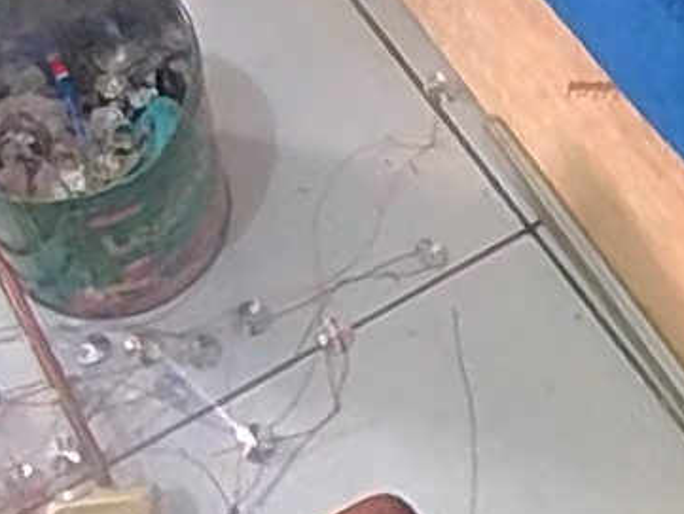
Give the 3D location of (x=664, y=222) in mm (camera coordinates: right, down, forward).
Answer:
(169, -18, 635)

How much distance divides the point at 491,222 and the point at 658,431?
0.516 ft

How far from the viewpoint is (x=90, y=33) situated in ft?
2.382

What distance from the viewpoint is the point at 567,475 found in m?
0.682

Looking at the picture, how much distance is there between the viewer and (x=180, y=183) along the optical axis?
24.54 inches

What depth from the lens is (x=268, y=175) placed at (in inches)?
29.58

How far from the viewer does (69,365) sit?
69.3 cm

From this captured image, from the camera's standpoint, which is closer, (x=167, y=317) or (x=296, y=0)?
(x=167, y=317)

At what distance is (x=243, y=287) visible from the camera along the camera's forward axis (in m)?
0.718

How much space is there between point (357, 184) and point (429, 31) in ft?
0.407

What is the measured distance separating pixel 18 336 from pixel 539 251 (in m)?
0.318

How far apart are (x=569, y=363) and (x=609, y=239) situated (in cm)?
7.5

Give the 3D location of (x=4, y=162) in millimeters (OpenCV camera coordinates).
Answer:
(-192, -54, 669)

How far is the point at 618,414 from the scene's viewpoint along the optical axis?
0.692 m

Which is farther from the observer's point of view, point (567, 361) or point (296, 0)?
point (296, 0)

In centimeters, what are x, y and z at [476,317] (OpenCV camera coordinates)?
(8.0, 3.6, 72.2)

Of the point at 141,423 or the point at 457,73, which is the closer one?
the point at 141,423

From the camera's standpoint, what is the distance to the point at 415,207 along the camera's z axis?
751 mm

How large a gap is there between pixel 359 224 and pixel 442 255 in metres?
0.055

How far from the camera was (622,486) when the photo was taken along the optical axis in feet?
2.222

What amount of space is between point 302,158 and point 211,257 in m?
0.093
